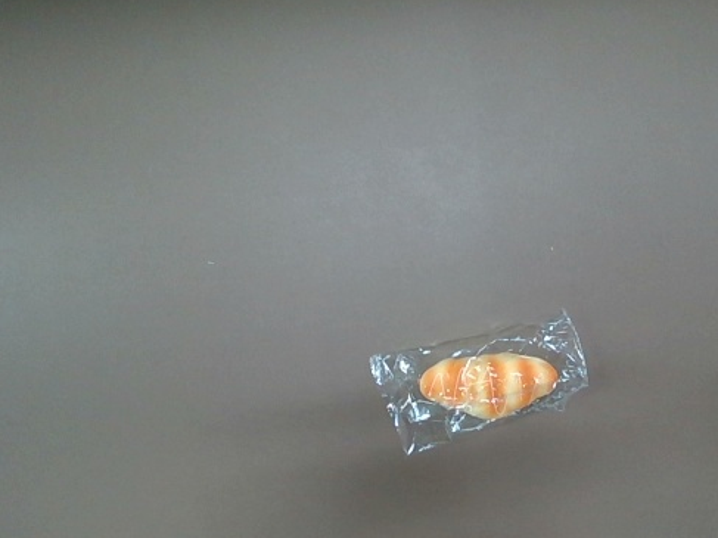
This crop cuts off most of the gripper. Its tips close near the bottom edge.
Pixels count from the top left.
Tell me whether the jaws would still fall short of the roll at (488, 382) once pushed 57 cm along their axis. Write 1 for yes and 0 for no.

0

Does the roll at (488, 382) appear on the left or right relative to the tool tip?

Right, that's it.

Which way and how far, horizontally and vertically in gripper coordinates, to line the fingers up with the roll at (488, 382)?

Shift 6.0 cm to the right and 4.5 cm down.

